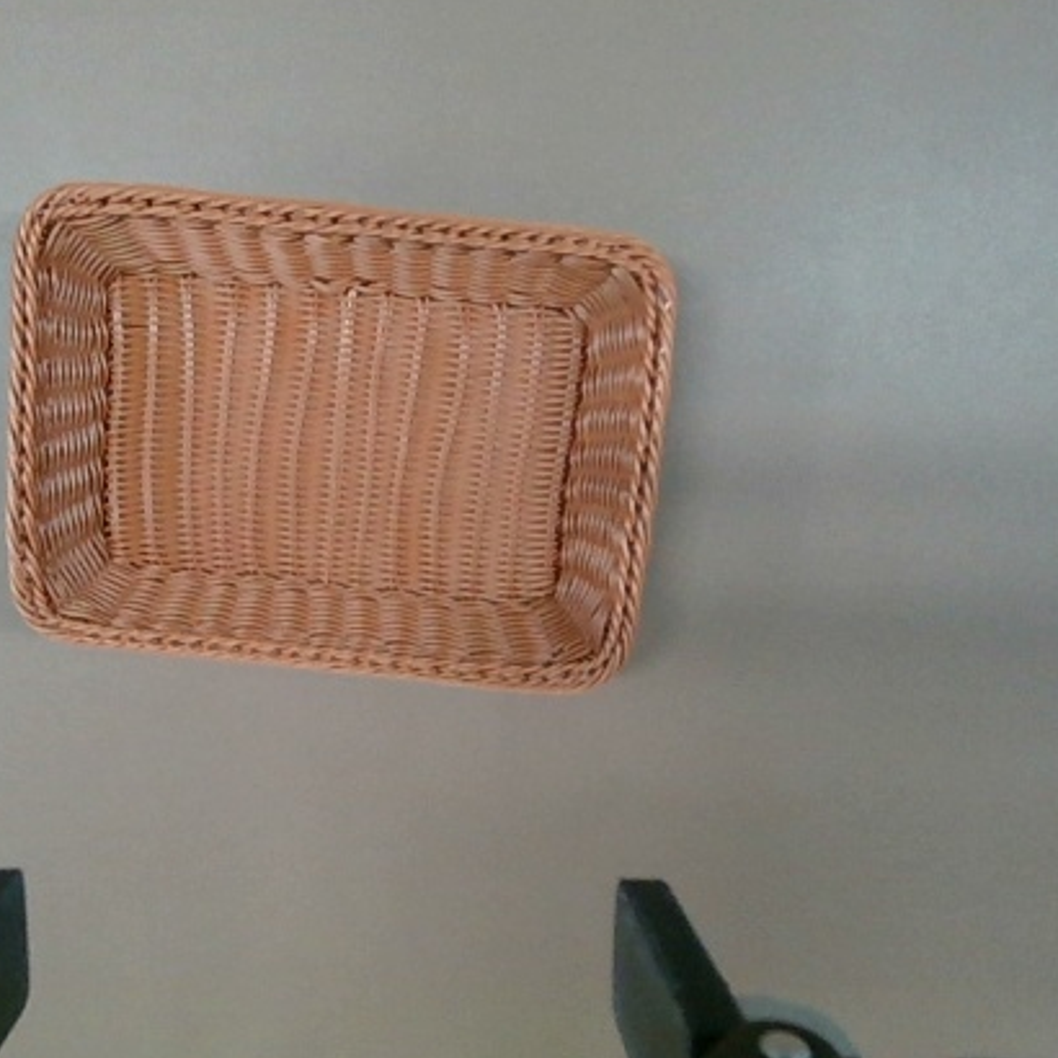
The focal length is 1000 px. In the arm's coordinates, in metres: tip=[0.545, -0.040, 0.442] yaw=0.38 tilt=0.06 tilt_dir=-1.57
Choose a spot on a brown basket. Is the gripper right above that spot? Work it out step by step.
Brown basket: pixel (321, 434)
Where the gripper would land: (385, 551)
Offset right in the picture ≈ -0.036 m
Offset up in the picture ≈ 0.069 m
Picture right, in the arm's axes = (cos(yaw), sin(yaw)) = (cos(0.38), sin(0.38)) = (0.929, 0.371)
Picture up, in the arm's axes = (-sin(yaw), cos(yaw)) = (-0.371, 0.929)
Move = offset right × picture right + offset up × picture up = -0.036 × (0.929, 0.371) + 0.069 × (-0.371, 0.929) = (-0.059, 0.051) m
Goal = tip + move = (0.545, -0.040) + (-0.059, 0.051) = (0.486, 0.011) m
Distance to move = √((-0.059)² + 0.051²) = 0.078 m
Lined up (within 0.02 m)? 0.078 ≥ 0.02, so no
